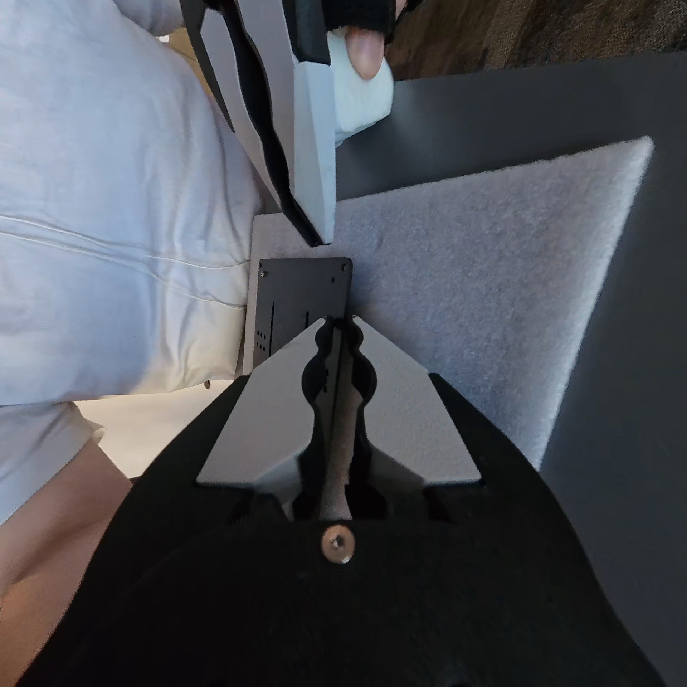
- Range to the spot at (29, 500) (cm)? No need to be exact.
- Close to 22 cm.
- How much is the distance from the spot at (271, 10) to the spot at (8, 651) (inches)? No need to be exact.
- Roughly 13 in in a straight line.
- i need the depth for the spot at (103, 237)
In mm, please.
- Around 221 mm.
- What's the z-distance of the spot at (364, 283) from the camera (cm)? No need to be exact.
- Estimated at 15 cm.
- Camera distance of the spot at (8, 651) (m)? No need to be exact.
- It's roughly 0.16 m from the lens.
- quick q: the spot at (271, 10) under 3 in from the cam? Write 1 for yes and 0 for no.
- 0
